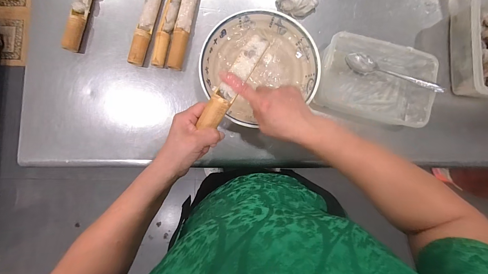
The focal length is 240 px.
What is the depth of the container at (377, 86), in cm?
48.9
